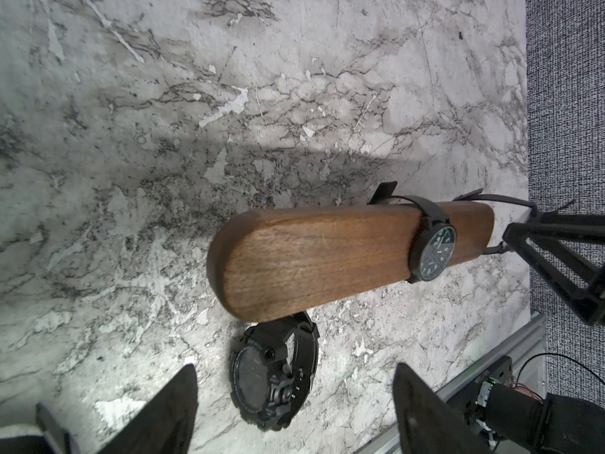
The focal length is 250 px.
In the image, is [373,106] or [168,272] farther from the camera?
[373,106]

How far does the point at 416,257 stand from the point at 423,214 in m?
0.026

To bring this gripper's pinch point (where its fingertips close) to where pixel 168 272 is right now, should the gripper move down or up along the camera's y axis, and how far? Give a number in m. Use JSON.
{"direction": "up", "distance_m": 0.024}

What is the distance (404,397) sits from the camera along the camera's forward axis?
0.084 meters

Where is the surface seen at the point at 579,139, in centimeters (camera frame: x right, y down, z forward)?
(52.7, -15.8, 51.4)

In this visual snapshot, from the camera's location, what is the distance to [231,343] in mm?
185

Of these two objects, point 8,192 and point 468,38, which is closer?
point 8,192

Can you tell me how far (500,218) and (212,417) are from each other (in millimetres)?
499

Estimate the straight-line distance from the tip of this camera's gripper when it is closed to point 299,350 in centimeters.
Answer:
12.3

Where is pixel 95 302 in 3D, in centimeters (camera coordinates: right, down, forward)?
(-12.0, 4.0, 13.9)

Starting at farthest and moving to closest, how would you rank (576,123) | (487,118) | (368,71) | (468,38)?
(576,123), (487,118), (468,38), (368,71)

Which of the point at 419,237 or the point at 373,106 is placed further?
the point at 373,106

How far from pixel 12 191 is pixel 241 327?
0.491ft

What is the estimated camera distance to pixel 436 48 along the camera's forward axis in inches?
13.03

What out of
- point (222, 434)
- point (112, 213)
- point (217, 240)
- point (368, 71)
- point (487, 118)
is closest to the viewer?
point (217, 240)

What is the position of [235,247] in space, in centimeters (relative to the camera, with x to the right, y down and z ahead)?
(-2.7, 0.8, 9.9)

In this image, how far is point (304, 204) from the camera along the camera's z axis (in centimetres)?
22.0

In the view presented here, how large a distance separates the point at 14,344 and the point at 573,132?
0.810 m

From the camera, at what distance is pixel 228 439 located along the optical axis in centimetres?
18.3

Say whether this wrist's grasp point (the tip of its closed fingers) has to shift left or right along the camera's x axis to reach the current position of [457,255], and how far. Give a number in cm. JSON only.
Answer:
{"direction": "right", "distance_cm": 12.6}

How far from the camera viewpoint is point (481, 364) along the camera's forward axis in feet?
1.327

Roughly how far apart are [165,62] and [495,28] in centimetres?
51.4

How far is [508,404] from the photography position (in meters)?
0.359

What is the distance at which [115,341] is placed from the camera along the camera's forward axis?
144mm

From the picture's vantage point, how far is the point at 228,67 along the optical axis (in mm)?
183

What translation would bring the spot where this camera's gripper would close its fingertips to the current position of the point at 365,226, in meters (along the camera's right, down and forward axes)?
(0.038, -0.052, 0.046)

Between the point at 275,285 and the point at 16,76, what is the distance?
0.163m
